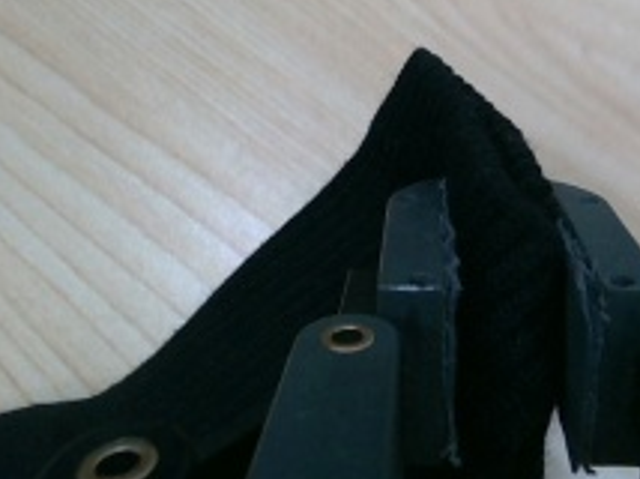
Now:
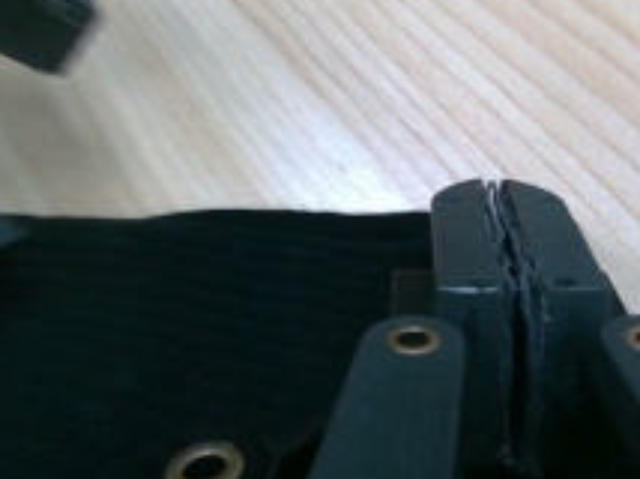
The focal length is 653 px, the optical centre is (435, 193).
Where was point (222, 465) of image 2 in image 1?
on the gripper
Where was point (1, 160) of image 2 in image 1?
out of view
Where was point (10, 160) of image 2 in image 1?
out of view
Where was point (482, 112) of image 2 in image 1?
[50, 297]
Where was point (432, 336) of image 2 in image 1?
on the gripper
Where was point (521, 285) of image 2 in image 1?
on the gripper
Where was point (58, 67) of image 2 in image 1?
out of view
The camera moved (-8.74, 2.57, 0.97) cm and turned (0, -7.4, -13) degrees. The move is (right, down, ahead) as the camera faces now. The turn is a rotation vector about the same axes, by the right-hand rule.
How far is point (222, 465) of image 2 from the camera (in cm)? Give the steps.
Match in image 1: it moves with the camera, so can't triangulate
Estimated depth ≈ 5.6 cm
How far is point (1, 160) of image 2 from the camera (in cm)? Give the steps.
Match in image 1: out of view, so can't triangulate
Estimated depth ≈ 15.3 cm
